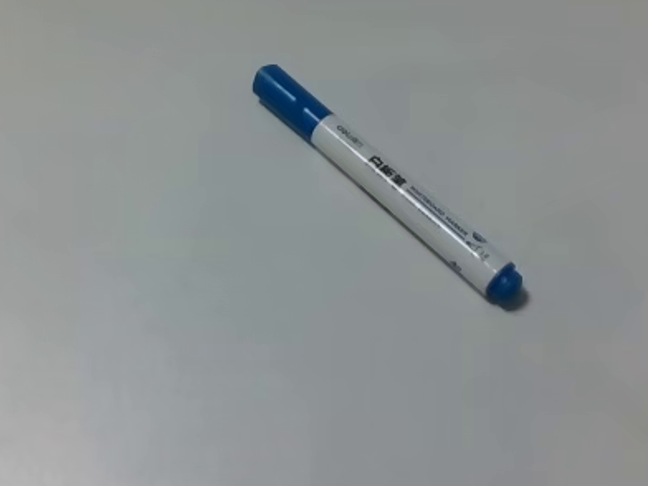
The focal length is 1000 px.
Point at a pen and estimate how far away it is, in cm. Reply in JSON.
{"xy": [412, 204], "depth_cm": 37.9}
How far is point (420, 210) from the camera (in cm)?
37.8
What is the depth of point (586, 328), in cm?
37.0
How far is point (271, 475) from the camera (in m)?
0.337
